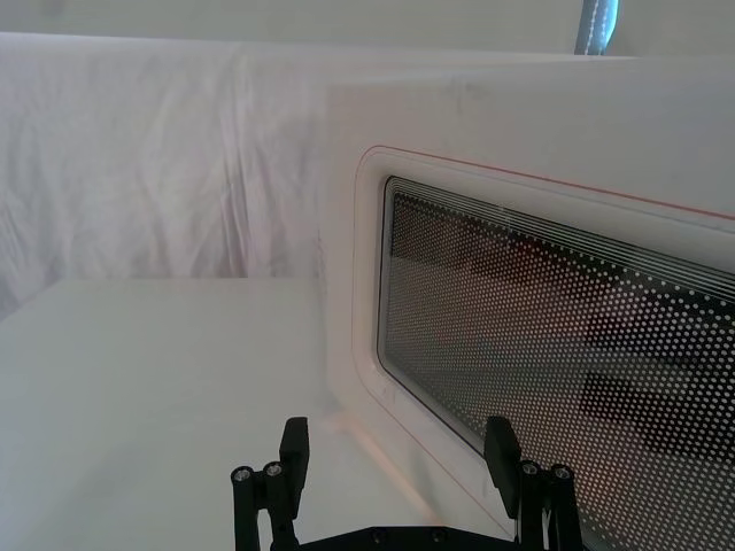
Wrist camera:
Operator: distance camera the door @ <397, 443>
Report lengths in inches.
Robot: ~11.8in
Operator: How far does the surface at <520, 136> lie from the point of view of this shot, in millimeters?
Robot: ~169mm
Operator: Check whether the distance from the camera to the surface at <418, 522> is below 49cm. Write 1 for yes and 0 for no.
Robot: 1
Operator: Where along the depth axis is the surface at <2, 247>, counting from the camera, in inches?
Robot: ~25.3in
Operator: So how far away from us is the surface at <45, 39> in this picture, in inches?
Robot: ~21.9in
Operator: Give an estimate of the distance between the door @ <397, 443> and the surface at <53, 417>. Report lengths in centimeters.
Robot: ~26.9cm
